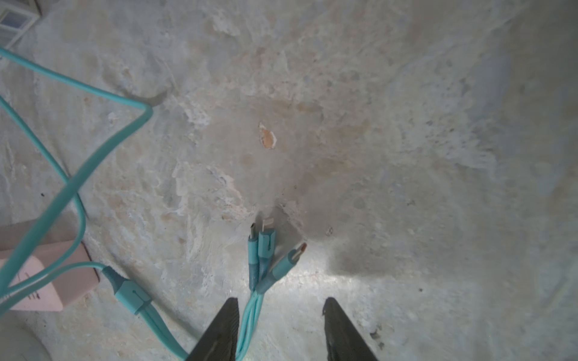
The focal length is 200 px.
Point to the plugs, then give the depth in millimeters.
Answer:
(265,246), 111 millimeters

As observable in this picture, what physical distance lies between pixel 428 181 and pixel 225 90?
0.338 feet

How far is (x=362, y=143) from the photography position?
9.1 centimetres

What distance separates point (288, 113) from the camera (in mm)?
97

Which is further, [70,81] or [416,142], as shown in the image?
[70,81]

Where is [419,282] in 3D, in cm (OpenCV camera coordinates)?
(6.8, 4.1, 9.8)

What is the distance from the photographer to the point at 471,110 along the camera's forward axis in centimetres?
7.7

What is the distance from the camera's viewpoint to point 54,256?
0.492ft

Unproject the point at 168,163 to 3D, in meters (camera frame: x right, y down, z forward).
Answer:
(-0.068, -0.016, 0.124)

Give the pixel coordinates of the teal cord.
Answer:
(250, 316)

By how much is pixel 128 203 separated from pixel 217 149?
0.271 ft

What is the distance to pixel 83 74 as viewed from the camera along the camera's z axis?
12.5 centimetres

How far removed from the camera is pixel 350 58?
8.4 cm

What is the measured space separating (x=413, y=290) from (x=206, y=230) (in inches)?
4.65

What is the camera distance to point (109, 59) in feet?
0.385

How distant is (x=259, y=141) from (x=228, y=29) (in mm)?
50

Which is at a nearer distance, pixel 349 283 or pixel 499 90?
pixel 499 90

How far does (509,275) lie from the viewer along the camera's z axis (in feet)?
0.285

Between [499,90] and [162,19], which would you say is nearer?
[499,90]
